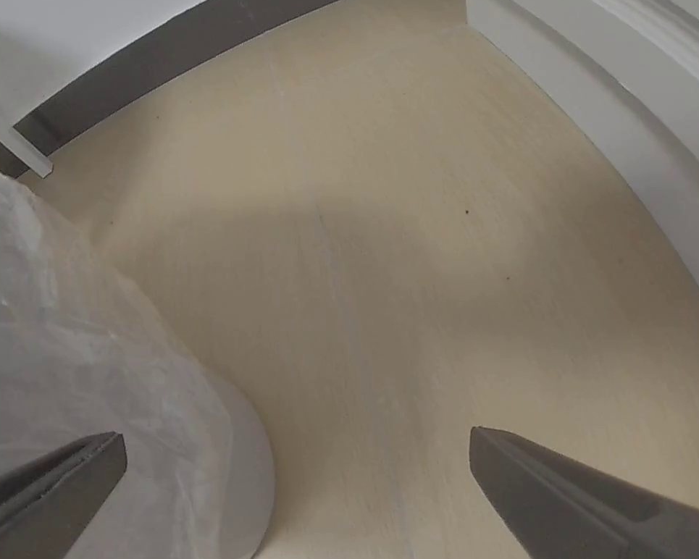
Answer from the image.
Estimate depth: point (573, 175). (Unit: centimetres) -> 30.1 cm.
Give the depth of point (560, 31) relative to the camera. (Unit: centimetres) -> 25.2 cm.
Of point (144, 96) and point (323, 147), which lies nearer to the camera? -> Point (323, 147).
What's the distance from my viewpoint to point (563, 399), in centimetres? -> 23.5 cm.
Estimate the distance from the camera to point (24, 64). (Unit: centimetres) -> 41.5 cm.
